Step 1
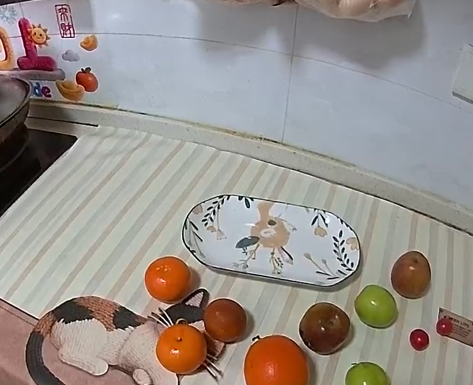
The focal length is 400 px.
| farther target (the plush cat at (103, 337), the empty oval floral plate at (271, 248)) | The empty oval floral plate |
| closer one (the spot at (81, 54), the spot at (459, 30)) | The spot at (459, 30) |
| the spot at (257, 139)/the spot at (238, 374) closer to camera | The spot at (238, 374) |
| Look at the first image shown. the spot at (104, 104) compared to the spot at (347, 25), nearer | The spot at (347, 25) |
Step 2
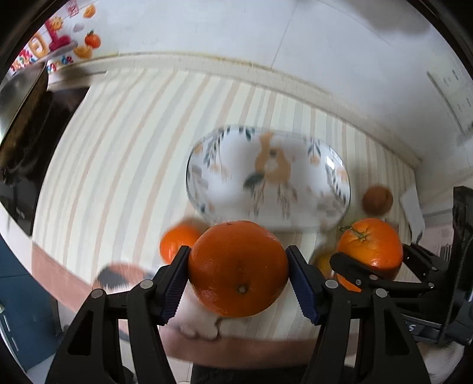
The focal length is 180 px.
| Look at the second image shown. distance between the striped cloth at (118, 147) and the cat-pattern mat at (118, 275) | 22.1 centimeters |
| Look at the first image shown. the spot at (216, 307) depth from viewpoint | 48.0 centimeters |
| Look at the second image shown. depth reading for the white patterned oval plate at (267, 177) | 28.6 centimeters |
